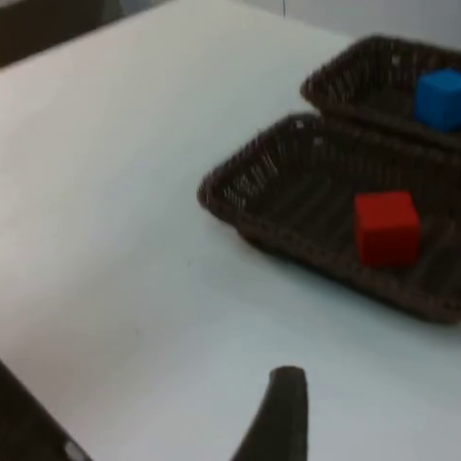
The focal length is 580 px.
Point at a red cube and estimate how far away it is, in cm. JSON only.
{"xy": [387, 228], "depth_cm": 50.6}
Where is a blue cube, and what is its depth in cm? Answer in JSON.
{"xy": [445, 99], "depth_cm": 65.7}
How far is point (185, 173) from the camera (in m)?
0.687
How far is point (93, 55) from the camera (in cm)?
93.3
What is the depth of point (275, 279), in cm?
55.2
